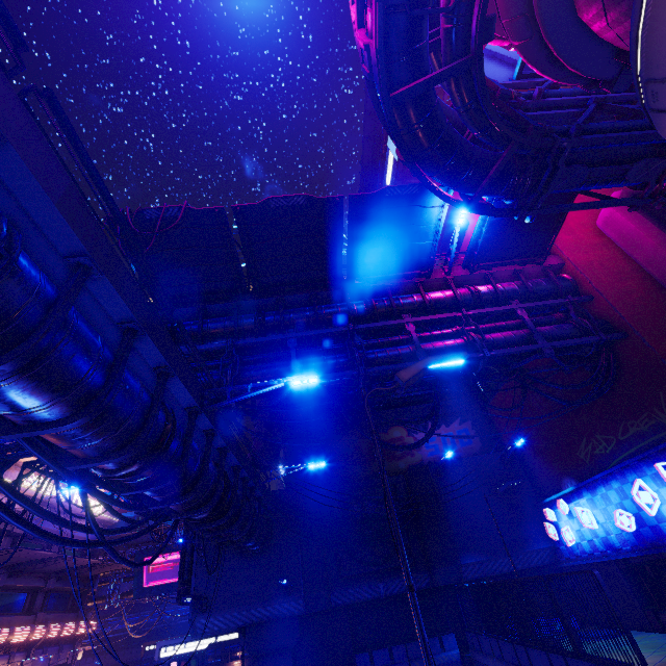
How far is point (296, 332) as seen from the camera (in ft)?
46.5

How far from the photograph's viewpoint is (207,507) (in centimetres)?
1021

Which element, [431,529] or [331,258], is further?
[431,529]

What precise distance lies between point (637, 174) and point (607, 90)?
333 centimetres

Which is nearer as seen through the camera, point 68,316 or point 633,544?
point 68,316

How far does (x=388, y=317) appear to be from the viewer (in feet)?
49.2

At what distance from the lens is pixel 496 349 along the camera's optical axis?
45.0 ft

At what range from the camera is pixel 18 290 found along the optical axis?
402 centimetres

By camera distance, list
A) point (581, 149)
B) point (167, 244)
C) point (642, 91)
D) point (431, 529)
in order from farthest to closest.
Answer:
1. point (431, 529)
2. point (167, 244)
3. point (581, 149)
4. point (642, 91)

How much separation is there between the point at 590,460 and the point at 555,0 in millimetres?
18070

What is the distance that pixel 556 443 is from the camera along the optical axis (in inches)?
731

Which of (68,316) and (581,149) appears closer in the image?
(68,316)

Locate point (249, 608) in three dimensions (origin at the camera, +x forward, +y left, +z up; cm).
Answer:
(1722, 433, -1423)

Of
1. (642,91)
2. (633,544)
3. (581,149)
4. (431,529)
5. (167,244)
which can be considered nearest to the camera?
(642,91)

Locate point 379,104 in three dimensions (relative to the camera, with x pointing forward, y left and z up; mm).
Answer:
(9633, -1340, 6608)

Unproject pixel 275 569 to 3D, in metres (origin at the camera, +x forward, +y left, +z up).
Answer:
(18.17, 3.15, -12.92)

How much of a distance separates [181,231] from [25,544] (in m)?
28.9

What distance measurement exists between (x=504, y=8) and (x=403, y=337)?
1062 centimetres

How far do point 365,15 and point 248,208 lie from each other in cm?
644

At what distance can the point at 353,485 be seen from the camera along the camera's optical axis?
72.7 ft

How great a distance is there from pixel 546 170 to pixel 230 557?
22899 millimetres

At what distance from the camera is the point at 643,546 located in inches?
528

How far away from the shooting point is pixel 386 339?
586 inches
